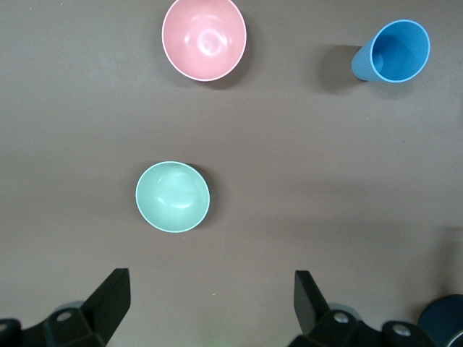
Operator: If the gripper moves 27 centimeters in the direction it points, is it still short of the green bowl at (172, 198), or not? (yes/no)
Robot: yes
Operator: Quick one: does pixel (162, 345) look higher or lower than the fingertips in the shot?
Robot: lower
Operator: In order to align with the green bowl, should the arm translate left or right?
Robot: left
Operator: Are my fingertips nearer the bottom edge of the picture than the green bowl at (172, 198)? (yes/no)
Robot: yes
